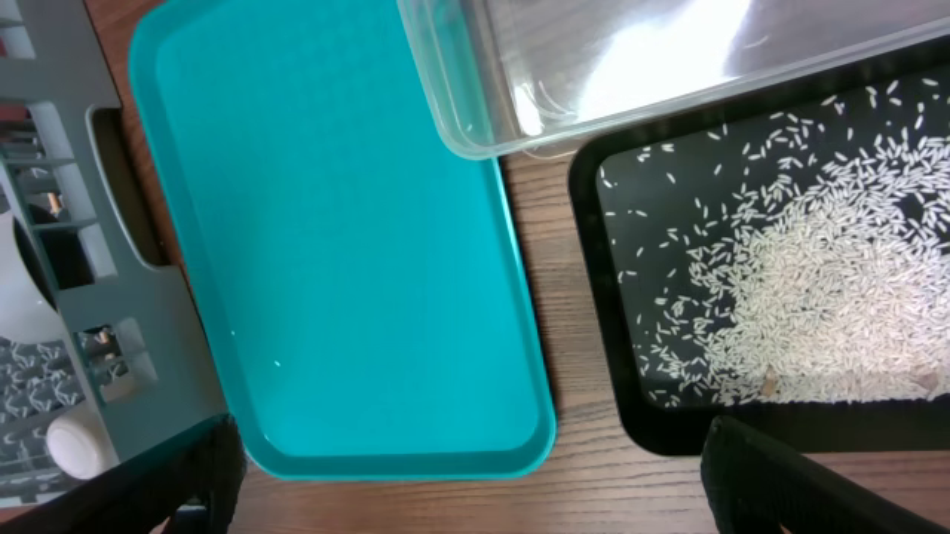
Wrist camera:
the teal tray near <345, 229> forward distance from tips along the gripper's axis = 27.8 cm
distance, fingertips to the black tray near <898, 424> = 28.3 cm
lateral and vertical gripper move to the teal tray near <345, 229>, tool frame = 9.9 cm to the left, 5.8 cm down
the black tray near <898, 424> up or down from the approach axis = down
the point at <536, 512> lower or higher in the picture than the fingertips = lower
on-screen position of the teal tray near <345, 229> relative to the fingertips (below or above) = above
